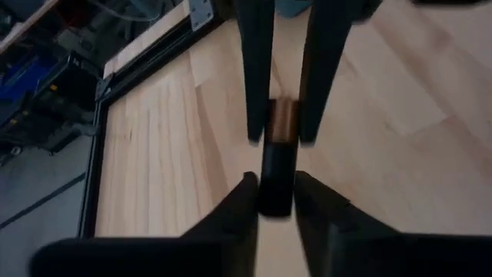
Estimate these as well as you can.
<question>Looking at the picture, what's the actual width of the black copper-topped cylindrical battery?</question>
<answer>1.3 cm</answer>
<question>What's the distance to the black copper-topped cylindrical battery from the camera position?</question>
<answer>9.7 cm</answer>
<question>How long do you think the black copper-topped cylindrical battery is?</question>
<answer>4.6 cm</answer>
